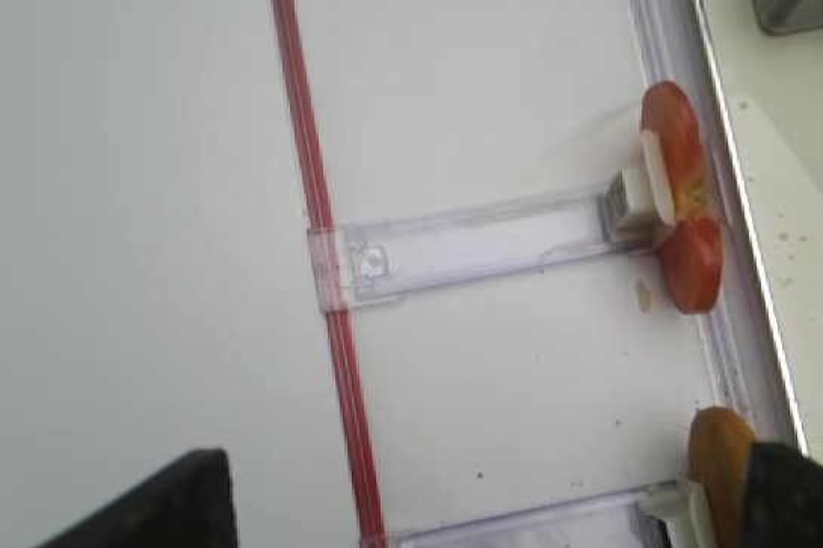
Compared with the jaws, the tomato slice at (689, 255) is off to the right.
